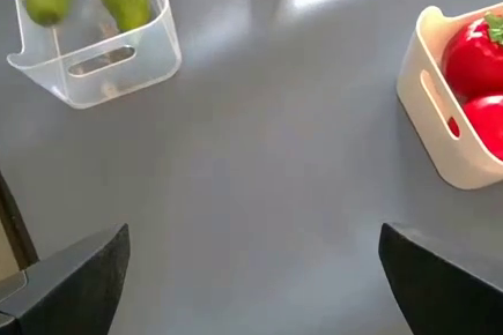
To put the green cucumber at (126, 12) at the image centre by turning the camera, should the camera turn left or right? Left
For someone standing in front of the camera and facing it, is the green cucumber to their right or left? Right
